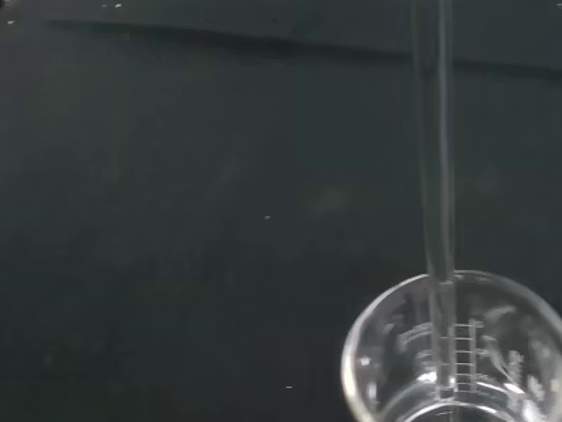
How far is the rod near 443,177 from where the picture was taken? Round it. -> 42 cm.
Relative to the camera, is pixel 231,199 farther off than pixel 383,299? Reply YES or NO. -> YES.
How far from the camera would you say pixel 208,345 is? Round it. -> 37 cm.
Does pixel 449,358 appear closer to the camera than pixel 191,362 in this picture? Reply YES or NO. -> YES.
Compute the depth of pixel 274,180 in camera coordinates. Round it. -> 44 cm.
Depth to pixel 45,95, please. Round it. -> 53 cm.
